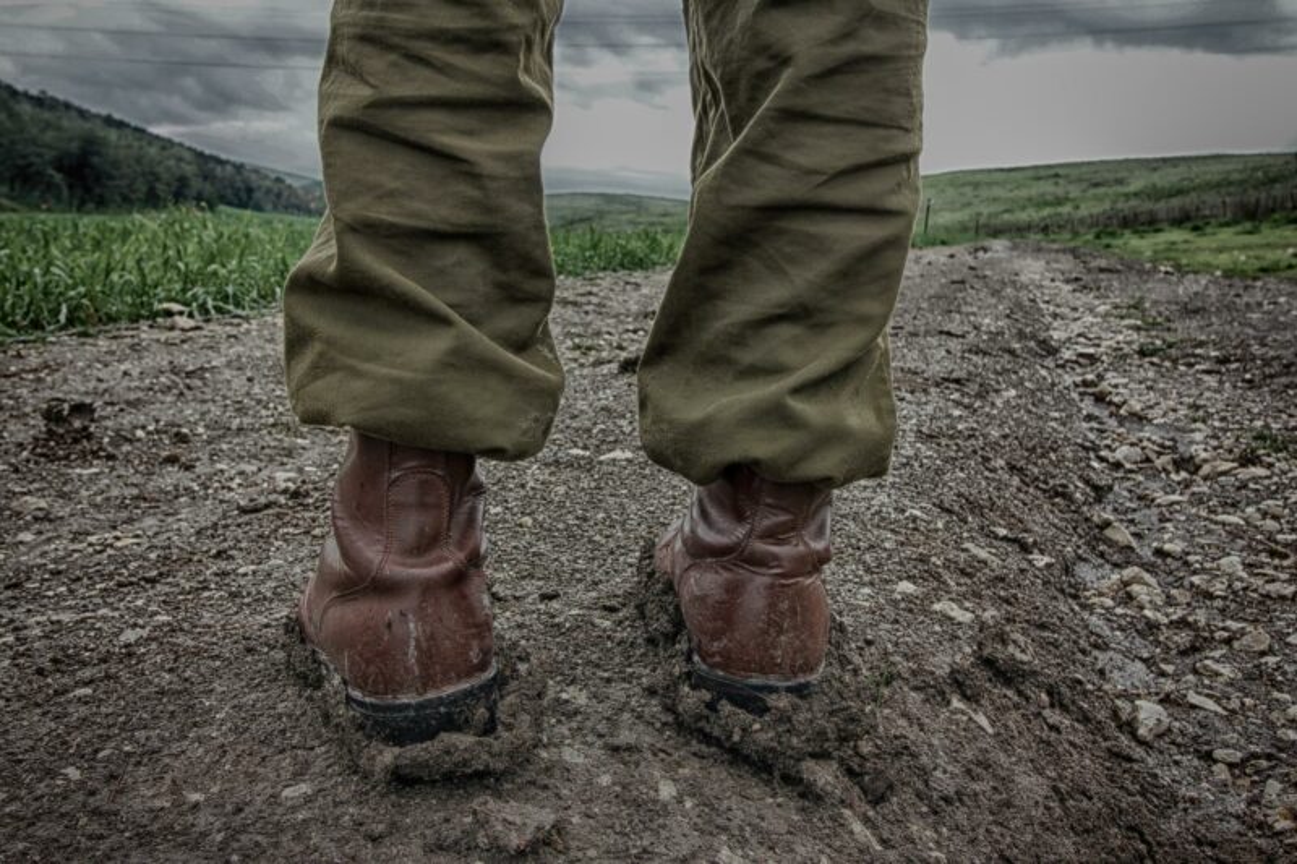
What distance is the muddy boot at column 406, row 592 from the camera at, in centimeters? approx. 76.7 cm
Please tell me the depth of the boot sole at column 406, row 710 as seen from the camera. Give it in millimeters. approx. 771 mm
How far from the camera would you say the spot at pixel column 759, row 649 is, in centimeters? approx. 81.5 cm
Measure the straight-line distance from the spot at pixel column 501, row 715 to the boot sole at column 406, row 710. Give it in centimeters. approx. 5.4 cm
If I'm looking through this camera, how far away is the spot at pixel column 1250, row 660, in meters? approx. 1.106 m
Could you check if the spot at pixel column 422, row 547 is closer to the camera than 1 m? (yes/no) yes
